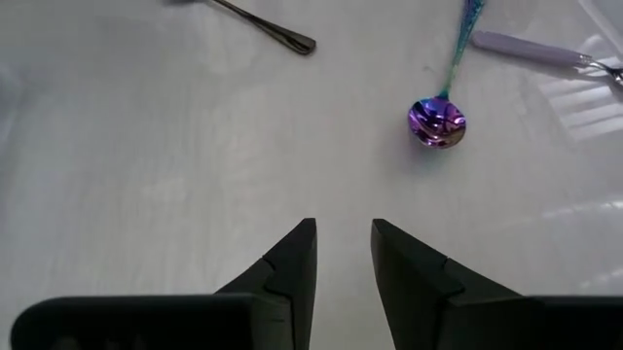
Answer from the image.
I'm trying to figure out how much farther back the point at <31, 170> is than the point at <26, 294>. Any idea (inches)? Answer: 1.4
Compute the depth of the point at <91, 118> in camera coordinates. (Unit: inches) Answer: 10.4
Say the depth of the point at <555, 36>. (Unit: inches) Answer: 11.4
The point at <412, 233> closer than 4in to the lens? Write 1 for yes and 0 for no. Answer: 0
Tell me the distance from the viewpoint to the point at <222, 213>. (Unit: inches) Answer: 9.0
Please tell me the depth of the point at <156, 236> as seen from the camera. (Unit: inches) Answer: 8.8
